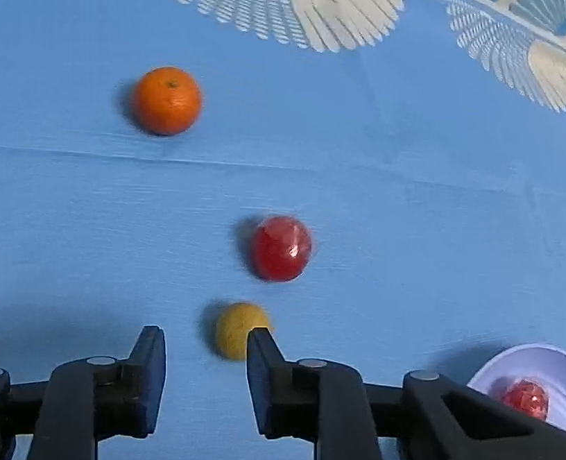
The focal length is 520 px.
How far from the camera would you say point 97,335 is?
0.712ft

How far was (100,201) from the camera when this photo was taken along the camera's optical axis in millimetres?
249

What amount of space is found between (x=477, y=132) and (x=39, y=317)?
14.05 inches

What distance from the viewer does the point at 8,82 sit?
25.8 cm

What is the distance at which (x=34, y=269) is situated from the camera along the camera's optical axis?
21.8 centimetres

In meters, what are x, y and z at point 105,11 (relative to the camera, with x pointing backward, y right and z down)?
(-0.313, -0.117, -0.149)

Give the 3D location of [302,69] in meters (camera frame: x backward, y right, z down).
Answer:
(-0.356, 0.016, -0.114)

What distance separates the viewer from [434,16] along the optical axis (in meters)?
0.462

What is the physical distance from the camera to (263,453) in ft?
0.732

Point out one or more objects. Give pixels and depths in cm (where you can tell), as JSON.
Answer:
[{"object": "blue cloth", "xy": [16, 236], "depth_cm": 22.0}, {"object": "yellow fruit", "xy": [239, 328]}]

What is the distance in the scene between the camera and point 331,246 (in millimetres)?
295

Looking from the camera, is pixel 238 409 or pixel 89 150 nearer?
pixel 238 409

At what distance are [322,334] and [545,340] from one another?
185mm

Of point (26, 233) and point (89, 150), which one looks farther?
point (89, 150)

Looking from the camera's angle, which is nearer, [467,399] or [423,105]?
[467,399]

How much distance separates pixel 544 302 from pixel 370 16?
27.4 cm

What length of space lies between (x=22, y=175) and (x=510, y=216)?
13.37 inches

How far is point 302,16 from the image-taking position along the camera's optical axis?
0.383 m
